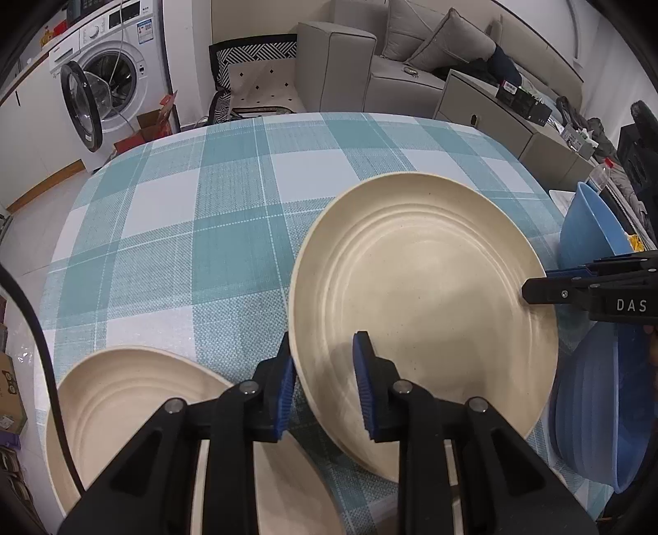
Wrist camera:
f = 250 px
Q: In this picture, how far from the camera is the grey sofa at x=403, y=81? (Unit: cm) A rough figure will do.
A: approx. 78 centimeters
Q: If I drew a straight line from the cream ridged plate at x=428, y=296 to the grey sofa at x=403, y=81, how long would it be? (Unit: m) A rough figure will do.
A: approx. 1.05 meters
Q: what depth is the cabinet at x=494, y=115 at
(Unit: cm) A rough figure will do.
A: approx. 52 centimeters
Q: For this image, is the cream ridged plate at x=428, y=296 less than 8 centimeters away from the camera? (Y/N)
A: N
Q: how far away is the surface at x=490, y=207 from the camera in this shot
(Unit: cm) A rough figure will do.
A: approx. 16 centimeters
